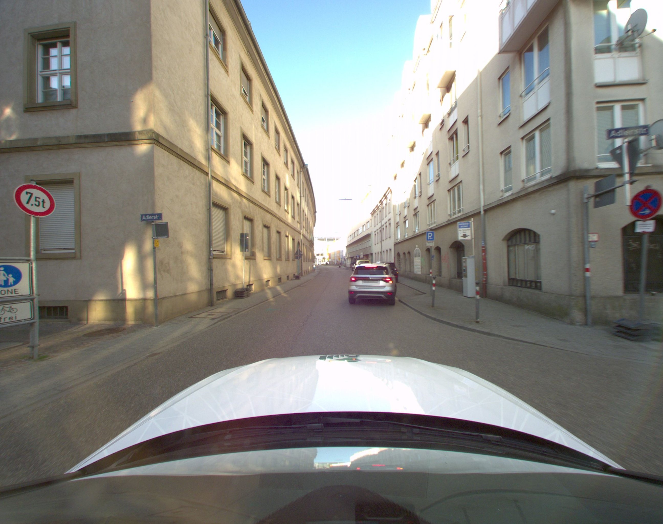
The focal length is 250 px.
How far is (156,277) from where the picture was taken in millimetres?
6776

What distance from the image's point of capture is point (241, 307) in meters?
8.71

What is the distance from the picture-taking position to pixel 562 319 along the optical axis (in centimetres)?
628

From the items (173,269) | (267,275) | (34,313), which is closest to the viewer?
(34,313)

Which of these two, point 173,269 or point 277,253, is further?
point 277,253

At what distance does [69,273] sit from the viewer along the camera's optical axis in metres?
7.02

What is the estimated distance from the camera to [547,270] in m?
6.80

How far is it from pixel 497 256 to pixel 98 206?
1273 cm

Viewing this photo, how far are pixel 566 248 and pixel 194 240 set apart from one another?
10884mm

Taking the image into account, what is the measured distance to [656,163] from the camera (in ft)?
19.3

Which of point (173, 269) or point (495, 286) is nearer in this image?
point (173, 269)

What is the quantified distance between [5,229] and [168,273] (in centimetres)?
486

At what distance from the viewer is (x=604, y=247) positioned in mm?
5947

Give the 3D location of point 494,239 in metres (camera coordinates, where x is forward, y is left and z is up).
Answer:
(9.18, -5.84, 0.79)

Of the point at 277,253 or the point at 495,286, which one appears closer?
the point at 495,286

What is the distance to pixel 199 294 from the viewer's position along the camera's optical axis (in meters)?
8.76

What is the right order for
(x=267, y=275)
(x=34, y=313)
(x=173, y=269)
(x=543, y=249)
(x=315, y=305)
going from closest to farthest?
1. (x=34, y=313)
2. (x=543, y=249)
3. (x=173, y=269)
4. (x=315, y=305)
5. (x=267, y=275)

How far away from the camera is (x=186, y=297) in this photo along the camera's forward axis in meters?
8.06

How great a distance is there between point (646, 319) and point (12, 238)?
16869 mm

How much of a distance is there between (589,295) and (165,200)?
37.5ft

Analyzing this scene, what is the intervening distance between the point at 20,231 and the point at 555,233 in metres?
14.9

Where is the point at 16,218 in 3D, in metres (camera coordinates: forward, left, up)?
(7.17, 9.25, 1.21)

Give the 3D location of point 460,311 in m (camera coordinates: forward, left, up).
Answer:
(7.38, -3.68, -1.49)
